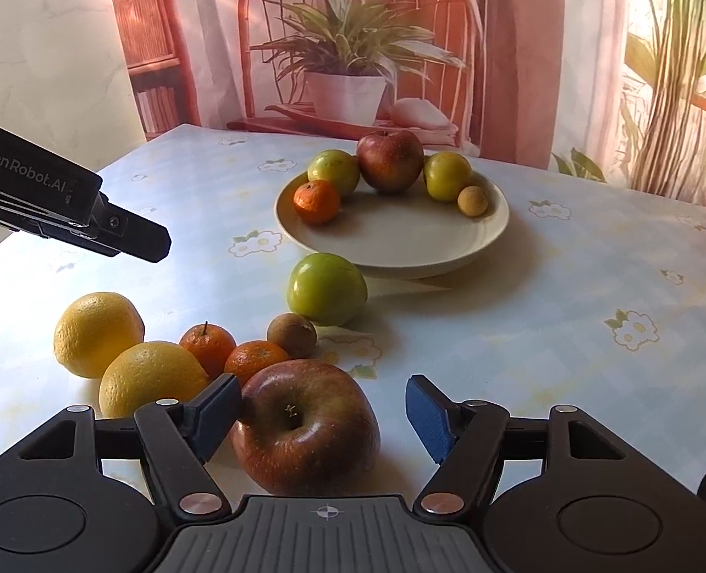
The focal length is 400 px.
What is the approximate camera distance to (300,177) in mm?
377

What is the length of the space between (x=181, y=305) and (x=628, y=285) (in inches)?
13.83

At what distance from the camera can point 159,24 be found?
61.7 centimetres

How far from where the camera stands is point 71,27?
70.4 centimetres

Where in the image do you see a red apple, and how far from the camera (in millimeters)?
[305,430], 129 millimeters

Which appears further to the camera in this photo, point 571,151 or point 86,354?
point 571,151

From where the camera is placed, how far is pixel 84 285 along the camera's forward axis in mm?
313

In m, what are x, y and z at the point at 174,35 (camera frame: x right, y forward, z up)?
(-0.334, 0.627, 0.485)

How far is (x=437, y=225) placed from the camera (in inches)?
13.50

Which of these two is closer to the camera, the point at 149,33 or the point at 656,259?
the point at 656,259

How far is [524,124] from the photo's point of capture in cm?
53.8

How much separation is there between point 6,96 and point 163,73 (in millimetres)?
502

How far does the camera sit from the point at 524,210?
0.371 m

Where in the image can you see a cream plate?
(396, 238)

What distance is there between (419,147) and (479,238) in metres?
0.102

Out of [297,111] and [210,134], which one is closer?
[210,134]

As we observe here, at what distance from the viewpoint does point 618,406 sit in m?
0.199

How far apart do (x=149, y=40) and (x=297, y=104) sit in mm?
362

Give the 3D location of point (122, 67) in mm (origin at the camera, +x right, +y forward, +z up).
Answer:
(-597, 847, 584)

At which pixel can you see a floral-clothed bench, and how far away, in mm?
(588, 288), 279 mm
